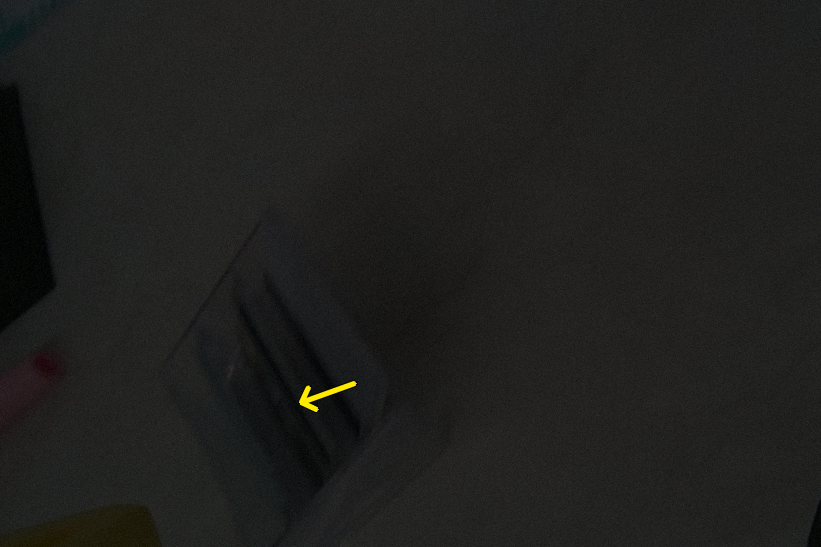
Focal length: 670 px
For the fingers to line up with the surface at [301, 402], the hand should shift 7 cm left.
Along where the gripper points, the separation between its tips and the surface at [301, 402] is 13 cm.
